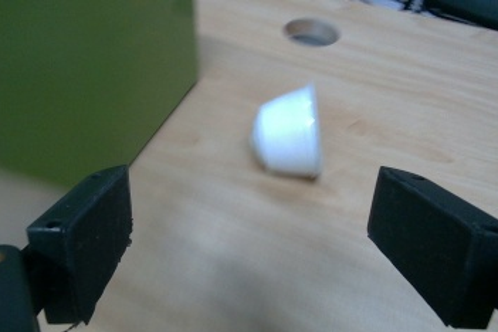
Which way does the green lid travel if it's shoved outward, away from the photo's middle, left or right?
Left.
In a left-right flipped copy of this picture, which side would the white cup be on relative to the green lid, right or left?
Left.
